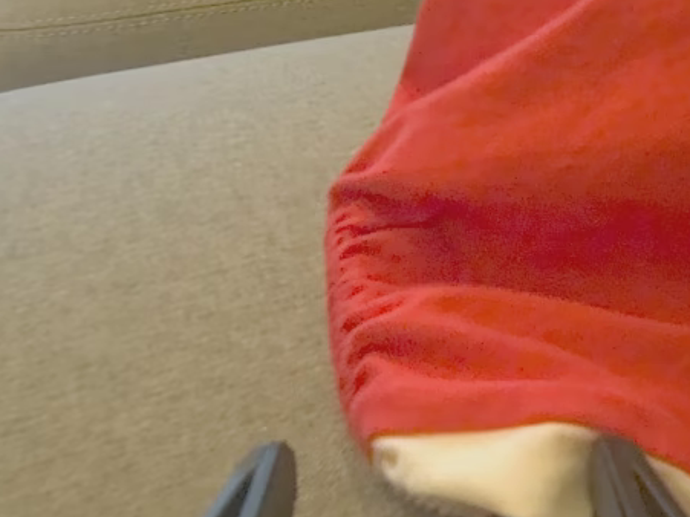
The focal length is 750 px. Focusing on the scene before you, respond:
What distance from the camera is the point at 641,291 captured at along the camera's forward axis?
0.124m

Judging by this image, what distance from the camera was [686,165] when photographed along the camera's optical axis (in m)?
0.116

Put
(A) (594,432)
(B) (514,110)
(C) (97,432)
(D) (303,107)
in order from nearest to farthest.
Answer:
(A) (594,432) < (B) (514,110) < (C) (97,432) < (D) (303,107)

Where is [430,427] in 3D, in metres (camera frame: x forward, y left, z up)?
(0.115, -0.013, -0.026)

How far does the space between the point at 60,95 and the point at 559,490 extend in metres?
0.254

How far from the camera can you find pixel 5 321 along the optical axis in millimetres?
188

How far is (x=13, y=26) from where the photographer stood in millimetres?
480

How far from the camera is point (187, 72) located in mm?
303

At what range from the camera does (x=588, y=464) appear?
10.1 centimetres

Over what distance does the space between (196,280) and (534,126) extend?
100 mm

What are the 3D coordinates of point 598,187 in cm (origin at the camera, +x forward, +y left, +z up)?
(12.1, -4.1, 1.2)

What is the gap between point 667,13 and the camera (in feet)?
0.389

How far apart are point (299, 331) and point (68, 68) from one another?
0.373 m

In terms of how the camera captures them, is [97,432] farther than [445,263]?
Yes

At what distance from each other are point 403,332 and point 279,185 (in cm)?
11.2

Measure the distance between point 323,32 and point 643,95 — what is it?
42.3 centimetres

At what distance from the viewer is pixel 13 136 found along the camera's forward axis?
272 millimetres

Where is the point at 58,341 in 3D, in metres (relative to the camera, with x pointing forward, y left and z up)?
(0.181, 0.066, -0.020)

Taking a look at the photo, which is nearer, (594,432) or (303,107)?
(594,432)

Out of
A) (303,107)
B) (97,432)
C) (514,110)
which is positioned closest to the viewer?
(514,110)

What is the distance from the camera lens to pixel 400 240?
0.136m

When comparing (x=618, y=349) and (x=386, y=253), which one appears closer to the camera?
(x=618, y=349)

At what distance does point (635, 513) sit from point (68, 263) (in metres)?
0.163
